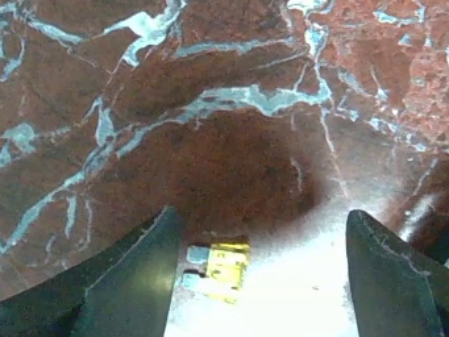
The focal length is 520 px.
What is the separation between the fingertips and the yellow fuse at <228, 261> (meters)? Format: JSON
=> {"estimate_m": 0.020}
